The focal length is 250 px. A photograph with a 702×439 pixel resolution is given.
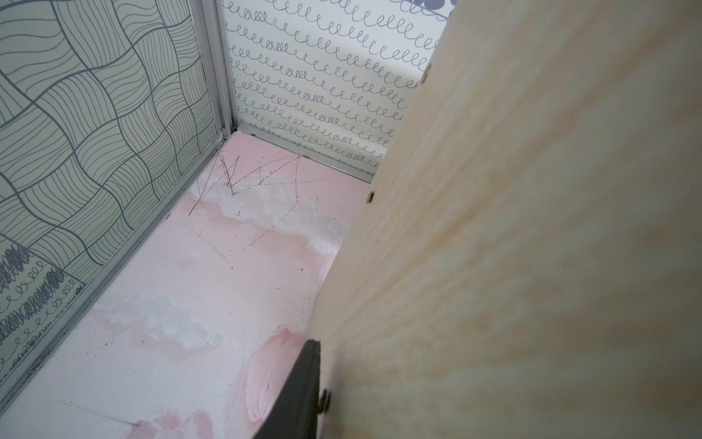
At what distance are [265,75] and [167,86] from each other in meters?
0.146

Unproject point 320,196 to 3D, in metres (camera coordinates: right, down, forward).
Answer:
(-0.047, -0.030, 0.438)

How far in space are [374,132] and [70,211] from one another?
1.386ft

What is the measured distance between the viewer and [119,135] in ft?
0.998

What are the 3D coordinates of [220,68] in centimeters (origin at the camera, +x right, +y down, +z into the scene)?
(-21.2, -22.9, 41.2)

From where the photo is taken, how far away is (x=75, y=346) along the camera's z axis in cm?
26.4

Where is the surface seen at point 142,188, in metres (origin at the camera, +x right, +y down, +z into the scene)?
(-0.305, -0.035, 0.367)

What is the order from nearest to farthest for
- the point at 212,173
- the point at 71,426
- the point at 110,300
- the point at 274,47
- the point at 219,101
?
the point at 71,426, the point at 110,300, the point at 274,47, the point at 212,173, the point at 219,101

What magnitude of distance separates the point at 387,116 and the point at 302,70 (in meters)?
0.156

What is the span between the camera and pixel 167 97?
1.167 ft

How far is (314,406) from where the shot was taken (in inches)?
2.87

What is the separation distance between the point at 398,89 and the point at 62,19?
1.210 ft

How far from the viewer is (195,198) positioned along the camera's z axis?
38.0cm

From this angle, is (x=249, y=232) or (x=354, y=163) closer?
(x=249, y=232)

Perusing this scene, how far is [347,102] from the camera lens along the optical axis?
1.372ft

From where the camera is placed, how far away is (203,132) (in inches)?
18.09

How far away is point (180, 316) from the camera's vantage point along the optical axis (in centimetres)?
29.9

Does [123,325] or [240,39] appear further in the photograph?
[240,39]

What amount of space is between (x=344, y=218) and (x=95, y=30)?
353 mm

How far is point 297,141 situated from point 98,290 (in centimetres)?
37.3

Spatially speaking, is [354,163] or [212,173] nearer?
[212,173]

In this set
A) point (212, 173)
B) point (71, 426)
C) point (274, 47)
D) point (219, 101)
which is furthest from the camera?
point (219, 101)

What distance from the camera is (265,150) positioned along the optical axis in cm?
46.2
